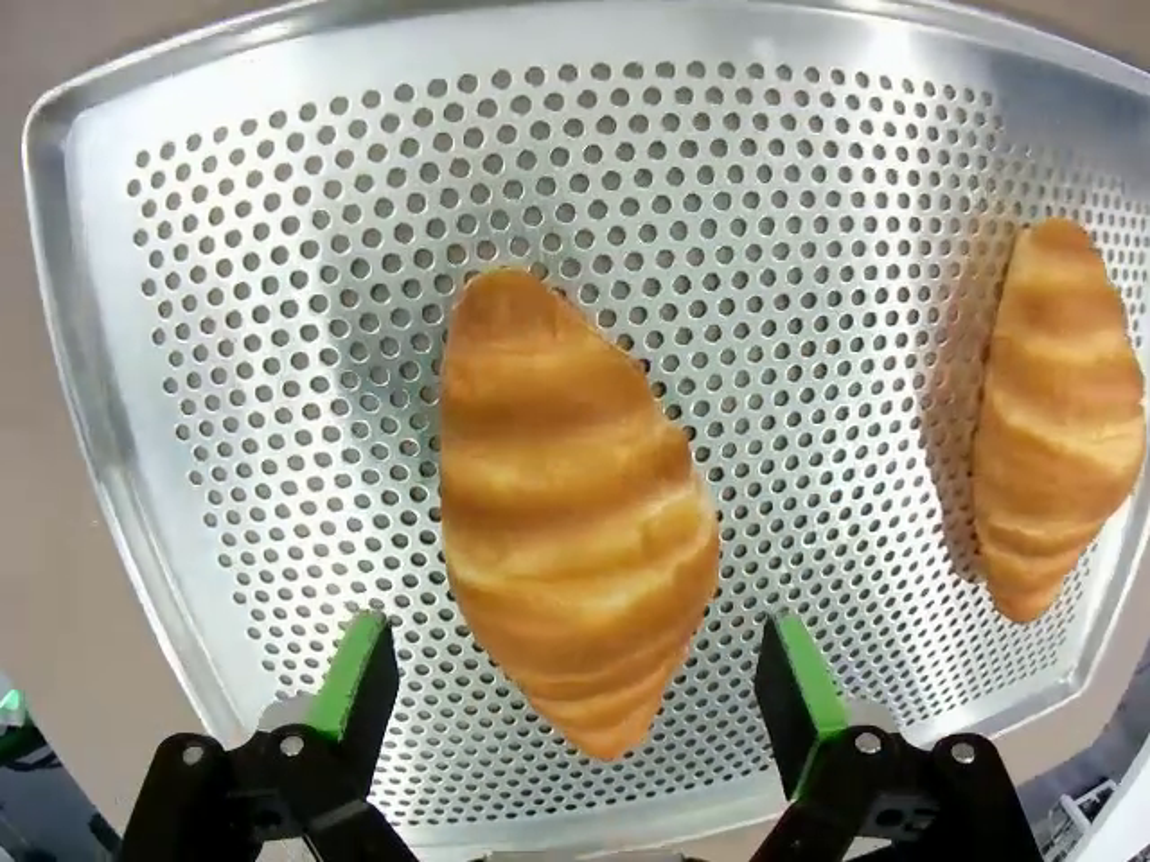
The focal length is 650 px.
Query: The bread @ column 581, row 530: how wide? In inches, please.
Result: About 2.5 inches
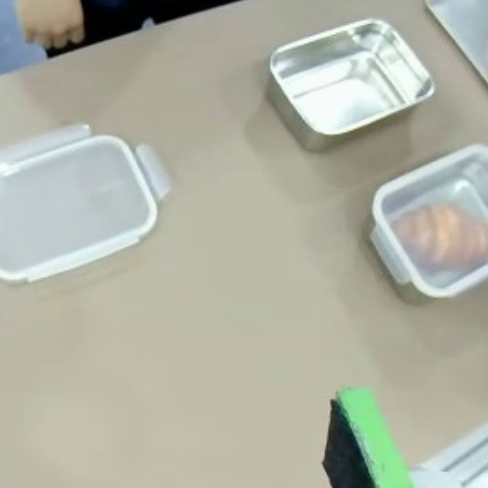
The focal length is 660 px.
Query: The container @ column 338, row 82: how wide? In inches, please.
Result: About 4.9 inches
